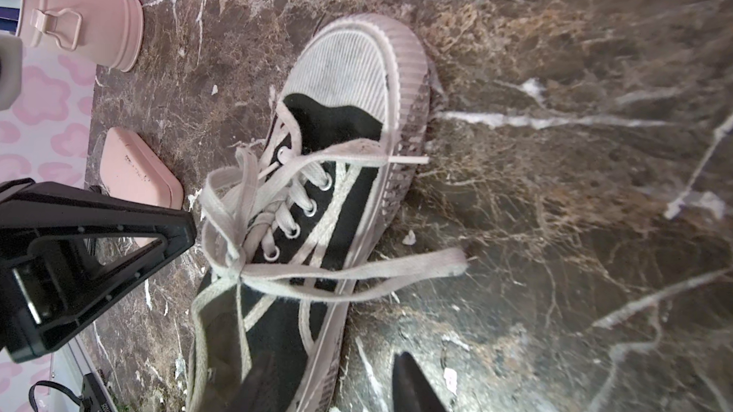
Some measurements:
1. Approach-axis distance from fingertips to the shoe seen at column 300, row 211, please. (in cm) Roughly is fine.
The shoe seen at column 300, row 211 lies ahead of the gripper tips, along the gripper axis, by 9 centimetres.
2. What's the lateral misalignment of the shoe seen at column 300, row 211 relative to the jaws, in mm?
Centering the tool tip on the shoe seen at column 300, row 211 calls for a sideways translation of 16 millimetres to the left.
